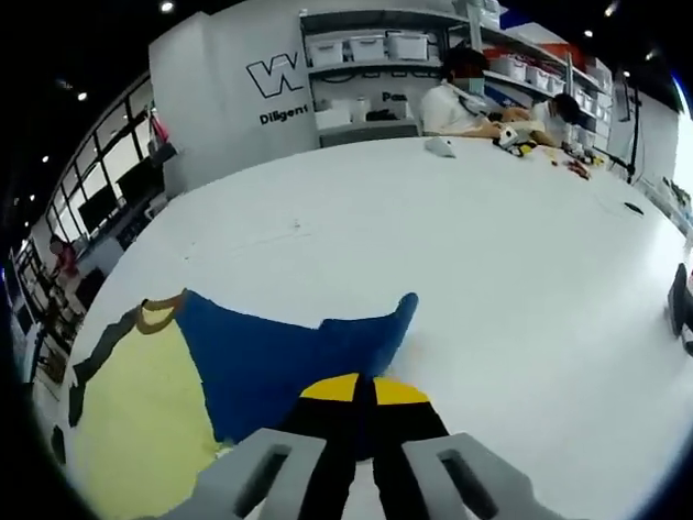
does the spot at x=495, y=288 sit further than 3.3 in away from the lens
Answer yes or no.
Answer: yes
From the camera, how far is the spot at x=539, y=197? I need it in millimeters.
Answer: 340 mm
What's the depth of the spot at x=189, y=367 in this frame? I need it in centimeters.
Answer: 18.4 cm
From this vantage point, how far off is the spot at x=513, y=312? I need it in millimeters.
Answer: 177 mm
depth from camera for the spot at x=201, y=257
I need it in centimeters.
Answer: 35.3 cm
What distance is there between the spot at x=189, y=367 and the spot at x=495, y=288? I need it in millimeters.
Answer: 334 mm
